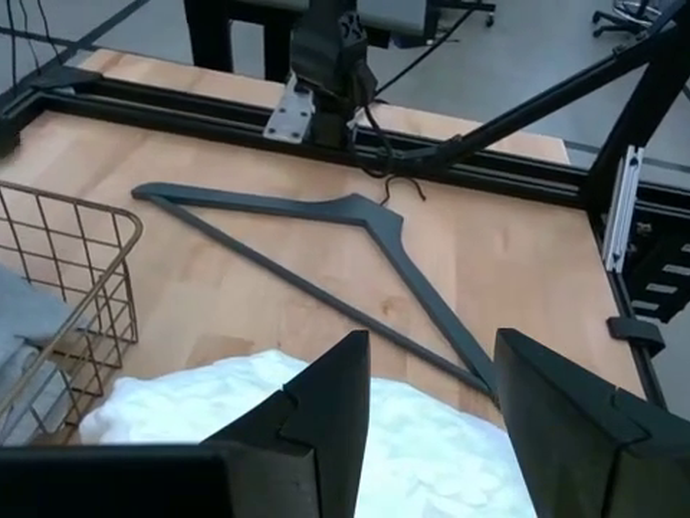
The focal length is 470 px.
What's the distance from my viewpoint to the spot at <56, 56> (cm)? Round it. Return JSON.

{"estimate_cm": 251}

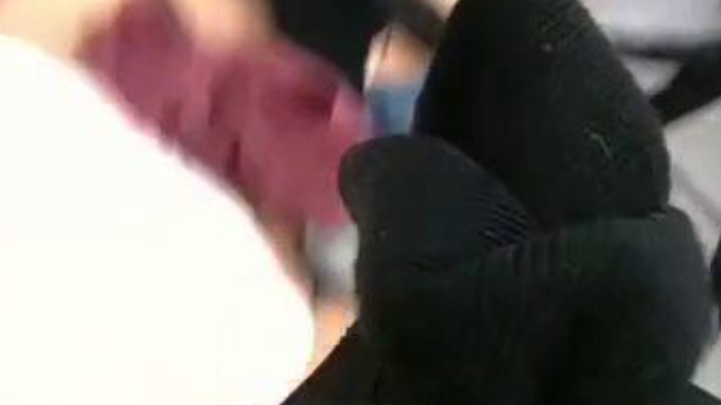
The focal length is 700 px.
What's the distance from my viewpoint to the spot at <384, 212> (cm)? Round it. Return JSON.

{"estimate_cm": 8}

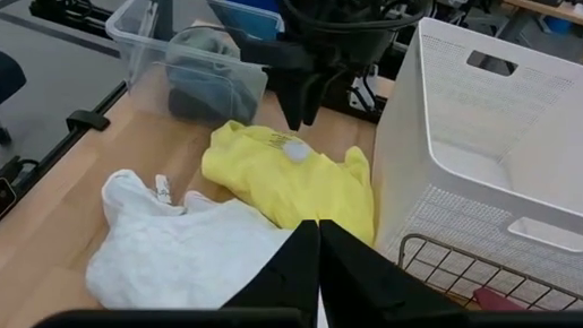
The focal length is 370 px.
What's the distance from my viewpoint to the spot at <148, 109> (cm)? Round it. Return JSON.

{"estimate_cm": 62}

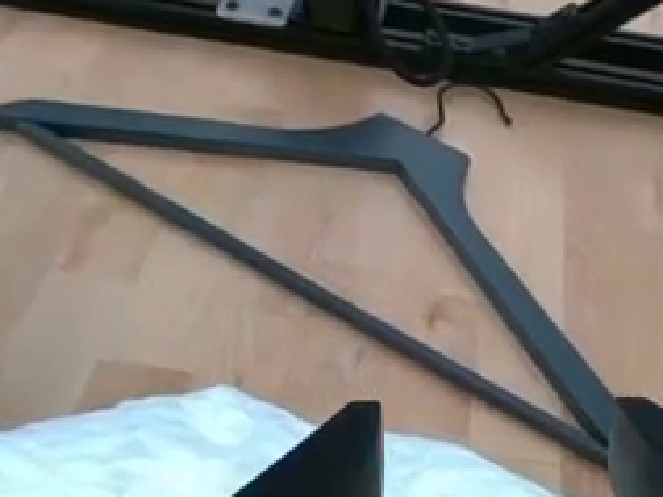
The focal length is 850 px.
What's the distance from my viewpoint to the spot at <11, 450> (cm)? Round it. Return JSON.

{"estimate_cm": 32}

